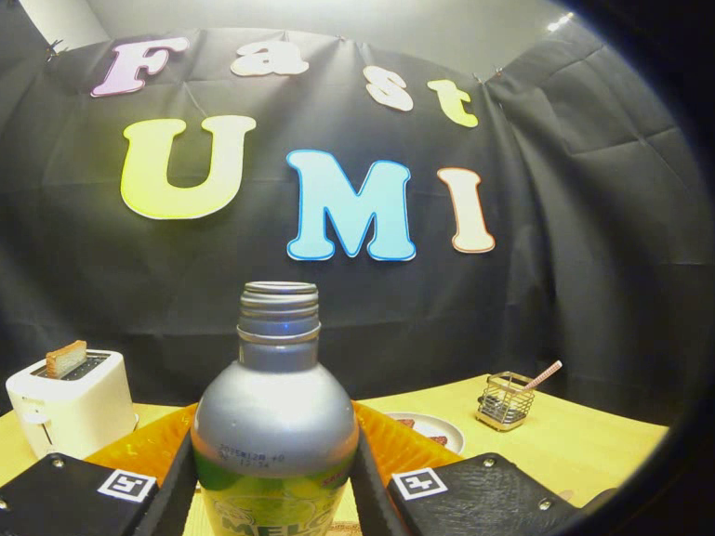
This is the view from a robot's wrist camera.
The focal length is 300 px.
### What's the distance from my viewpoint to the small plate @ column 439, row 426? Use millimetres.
About 433 mm

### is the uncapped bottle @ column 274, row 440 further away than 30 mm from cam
Yes

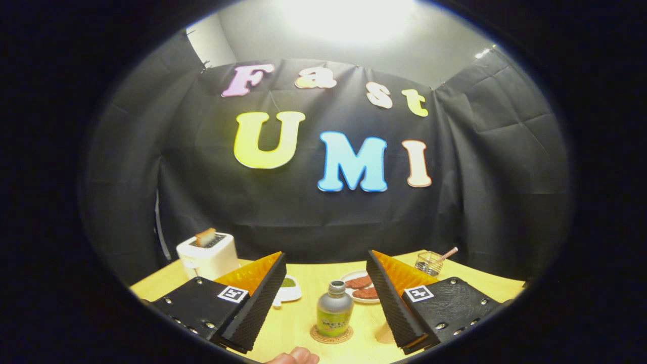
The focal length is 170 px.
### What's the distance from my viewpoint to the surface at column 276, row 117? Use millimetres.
About 639 mm

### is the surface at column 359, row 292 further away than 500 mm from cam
No

